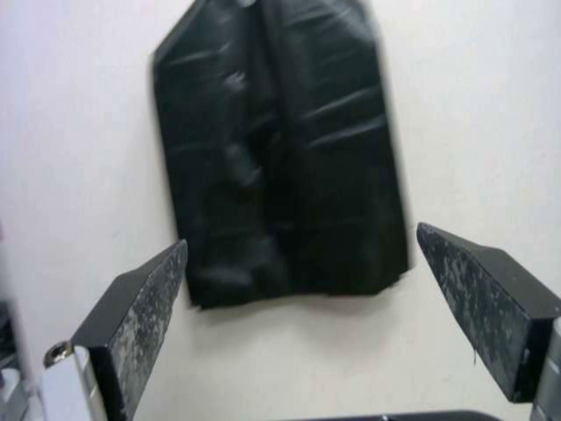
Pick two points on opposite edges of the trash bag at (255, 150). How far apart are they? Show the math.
Actual span ≈ 29.0 cm
Edge pixels: (167, 165), (388, 130)
Apparent span = √((388 - 167)² + (165 - 130)²) = 224 px
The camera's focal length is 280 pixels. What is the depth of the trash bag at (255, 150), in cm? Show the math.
Distance from the camera = focal length × actual span / apparent span = 280 × 29.0 / 224 = 36.2 cm
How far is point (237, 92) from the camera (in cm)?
35.8
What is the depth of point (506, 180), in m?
0.349
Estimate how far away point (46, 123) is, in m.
0.493
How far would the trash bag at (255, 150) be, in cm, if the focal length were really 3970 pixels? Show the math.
Distance from the camera = focal length × actual span / apparent span = 3970 × 29.0 / 224 = 514.0 cm
